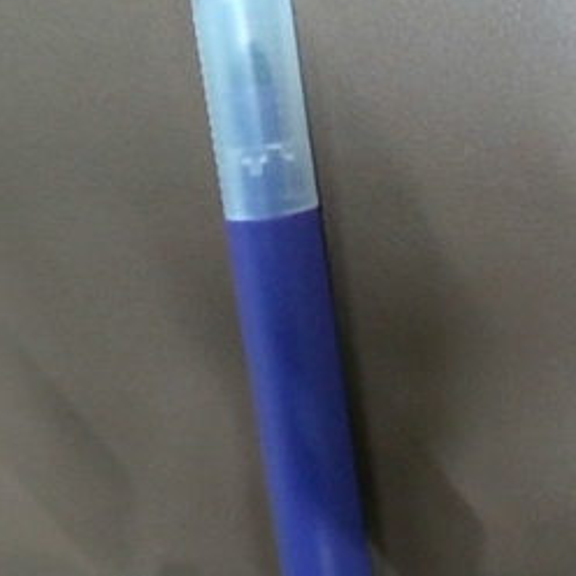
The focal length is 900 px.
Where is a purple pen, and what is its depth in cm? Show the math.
Pixel: (245, 22)
Endpoints: (252, 376), (339, 363)
Size in pixels = √((339 − 252)² + (376 − 363)²) = 88 px
Physical size ≈ 1.4 cm
Distance = focal length × physical size / size in pixels = 900 × 1.4 / 88 = 14.3 cm
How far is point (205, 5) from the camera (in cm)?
13.5
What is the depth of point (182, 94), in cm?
14.6
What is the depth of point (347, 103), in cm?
14.3
